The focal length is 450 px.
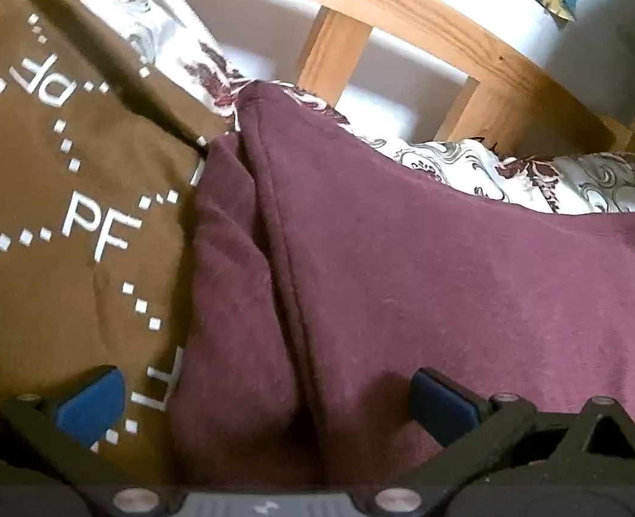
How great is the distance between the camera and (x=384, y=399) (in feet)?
0.479

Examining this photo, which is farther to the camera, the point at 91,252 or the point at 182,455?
the point at 91,252

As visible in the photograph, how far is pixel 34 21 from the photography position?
0.165 m

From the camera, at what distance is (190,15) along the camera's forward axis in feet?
1.002

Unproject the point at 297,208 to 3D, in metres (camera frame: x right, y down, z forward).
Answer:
(-0.008, -0.020, 0.182)

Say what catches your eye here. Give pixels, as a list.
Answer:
- garment [444,296]

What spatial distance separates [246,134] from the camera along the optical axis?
0.204 metres

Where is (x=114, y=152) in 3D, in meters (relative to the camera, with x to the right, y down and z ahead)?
(-0.093, -0.050, 0.186)

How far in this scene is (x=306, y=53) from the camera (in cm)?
36.8

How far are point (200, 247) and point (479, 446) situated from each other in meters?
0.129

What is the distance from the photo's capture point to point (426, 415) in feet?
0.425

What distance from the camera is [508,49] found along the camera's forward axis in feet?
1.380

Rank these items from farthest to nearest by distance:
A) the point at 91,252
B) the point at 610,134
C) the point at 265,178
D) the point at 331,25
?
the point at 610,134
the point at 331,25
the point at 265,178
the point at 91,252

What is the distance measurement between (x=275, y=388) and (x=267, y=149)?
0.352 feet

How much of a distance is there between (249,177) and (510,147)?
440mm

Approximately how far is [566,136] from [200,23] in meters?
0.492

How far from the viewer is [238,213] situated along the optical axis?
0.597 feet
